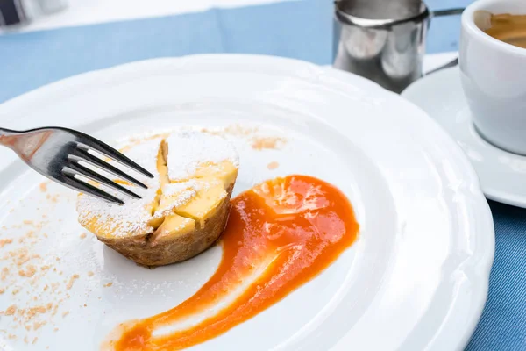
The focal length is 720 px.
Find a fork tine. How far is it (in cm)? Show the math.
Location: (95, 178)
Opposite edges: (66, 166), (139, 196)
Apparent span = sqrt((139 - 66)^2 + (196 - 166)^2) = 79 px
Physical span: about 3.5 cm
Distance from the camera = focal length * physical span / apparent span = 720 * 3.5 / 79 = 31.9 cm
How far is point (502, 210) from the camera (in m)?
0.336
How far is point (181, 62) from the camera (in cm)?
42.8
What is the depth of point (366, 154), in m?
0.358
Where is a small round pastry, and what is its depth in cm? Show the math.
Location: (168, 200)
Opposite edges: (109, 246), (233, 149)
Apparent span = sqrt((233 - 109)^2 + (246 - 149)^2) = 157 px
Physical span: about 7.1 cm
Distance from the camera = focal length * physical span / apparent span = 720 * 7.1 / 157 = 32.6 cm
